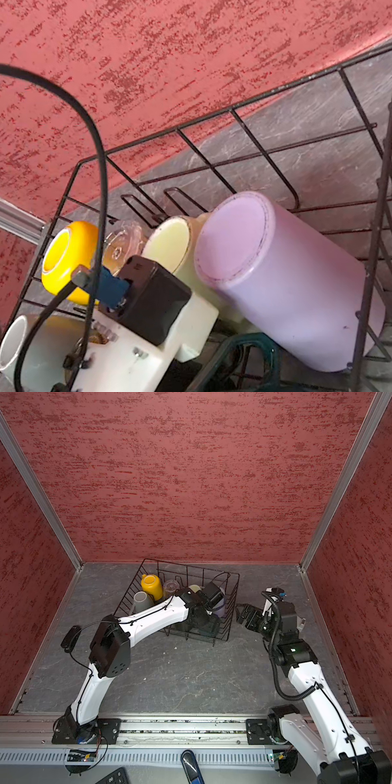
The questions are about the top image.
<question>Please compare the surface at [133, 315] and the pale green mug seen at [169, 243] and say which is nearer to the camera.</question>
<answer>surface at [133, 315]</answer>
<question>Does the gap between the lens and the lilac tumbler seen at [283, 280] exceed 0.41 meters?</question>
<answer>no</answer>
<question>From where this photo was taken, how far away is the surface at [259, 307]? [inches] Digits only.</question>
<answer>9.4</answer>
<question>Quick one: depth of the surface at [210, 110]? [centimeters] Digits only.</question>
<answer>64.2</answer>
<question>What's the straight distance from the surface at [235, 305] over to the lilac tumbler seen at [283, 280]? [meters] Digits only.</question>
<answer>0.033</answer>
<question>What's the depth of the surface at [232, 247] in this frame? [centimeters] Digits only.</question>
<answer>24.4</answer>
